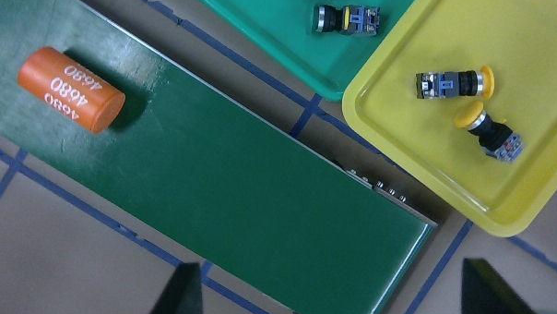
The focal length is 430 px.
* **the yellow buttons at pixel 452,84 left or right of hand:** Right.
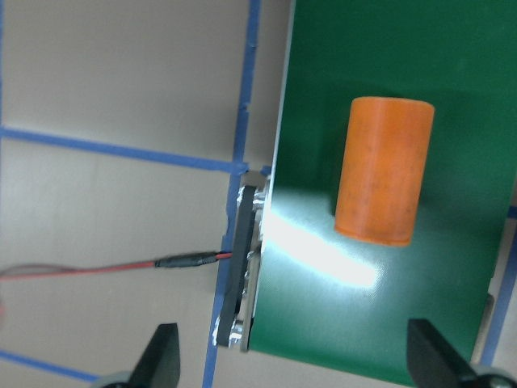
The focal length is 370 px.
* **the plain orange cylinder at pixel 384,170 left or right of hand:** Right.
